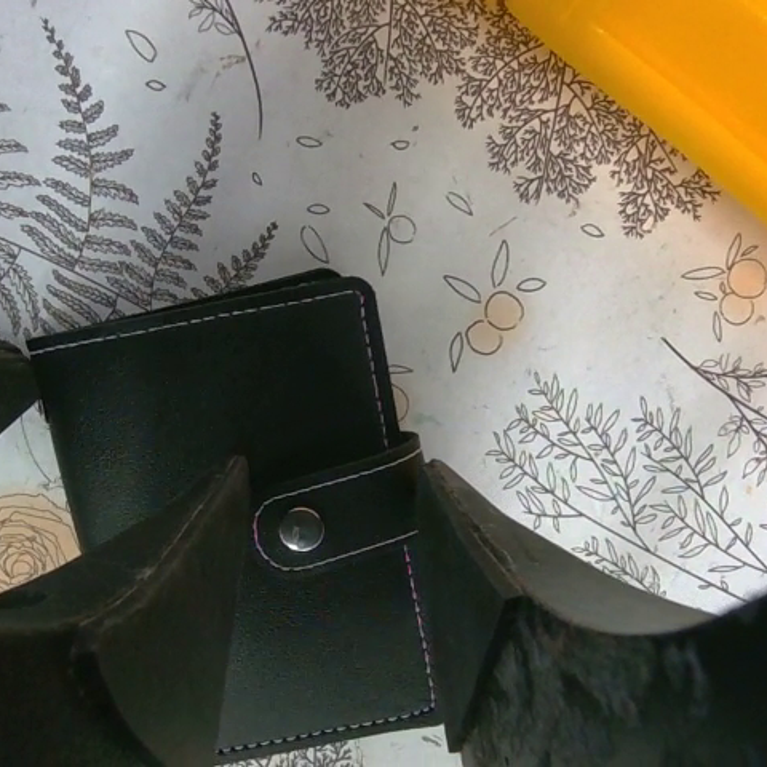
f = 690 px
Question: How far are the tips of the gripper jaws from the card holder located at x=245, y=374, in m?
Answer: approximately 0.029 meters

